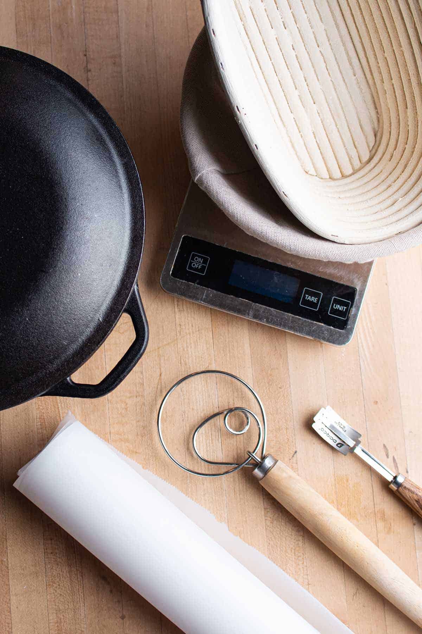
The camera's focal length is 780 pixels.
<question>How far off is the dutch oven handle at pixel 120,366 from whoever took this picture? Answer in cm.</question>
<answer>51.5 centimeters</answer>
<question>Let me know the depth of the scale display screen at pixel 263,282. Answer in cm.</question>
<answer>58.9 centimeters</answer>
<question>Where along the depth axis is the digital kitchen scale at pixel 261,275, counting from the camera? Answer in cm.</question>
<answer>58.9 centimeters</answer>
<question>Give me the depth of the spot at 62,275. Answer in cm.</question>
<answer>45.3 centimeters</answer>
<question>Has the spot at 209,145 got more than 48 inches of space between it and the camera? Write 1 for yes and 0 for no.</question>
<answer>0</answer>
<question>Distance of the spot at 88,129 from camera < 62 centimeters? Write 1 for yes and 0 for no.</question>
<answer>1</answer>
